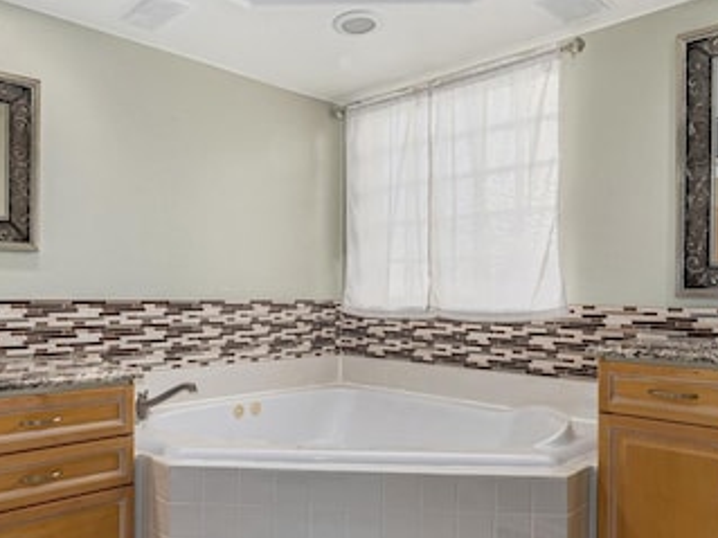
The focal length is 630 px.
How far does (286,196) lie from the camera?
11.3 ft

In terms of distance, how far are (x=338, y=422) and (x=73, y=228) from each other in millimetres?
1661

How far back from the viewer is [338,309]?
3.65m

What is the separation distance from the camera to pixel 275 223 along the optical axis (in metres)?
3.38

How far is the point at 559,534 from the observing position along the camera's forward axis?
79.5 inches

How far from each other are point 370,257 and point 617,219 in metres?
1.28

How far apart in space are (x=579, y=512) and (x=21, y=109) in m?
2.49

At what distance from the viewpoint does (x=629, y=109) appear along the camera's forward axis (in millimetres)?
2756

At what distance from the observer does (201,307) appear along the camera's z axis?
2.98 meters

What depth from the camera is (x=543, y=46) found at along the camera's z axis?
2.94 meters

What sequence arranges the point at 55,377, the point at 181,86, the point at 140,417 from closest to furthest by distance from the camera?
the point at 55,377 → the point at 140,417 → the point at 181,86

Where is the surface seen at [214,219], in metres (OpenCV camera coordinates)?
(-0.73, -0.24, 3.08)

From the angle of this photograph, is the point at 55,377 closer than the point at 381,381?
Yes

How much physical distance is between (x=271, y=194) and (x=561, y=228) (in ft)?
4.74

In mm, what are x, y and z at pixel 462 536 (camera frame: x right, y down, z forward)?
(309, 839, 1991)

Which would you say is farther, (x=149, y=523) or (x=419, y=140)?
(x=419, y=140)

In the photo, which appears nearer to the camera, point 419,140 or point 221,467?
point 221,467

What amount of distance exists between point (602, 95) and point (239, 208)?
1.71 m

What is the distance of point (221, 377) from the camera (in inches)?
119

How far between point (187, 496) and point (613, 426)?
4.60ft

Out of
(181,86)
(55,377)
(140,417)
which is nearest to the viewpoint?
(55,377)

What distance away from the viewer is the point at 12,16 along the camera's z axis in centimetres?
237

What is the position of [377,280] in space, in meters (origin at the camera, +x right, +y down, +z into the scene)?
(0.08, 0.07, 3.51)
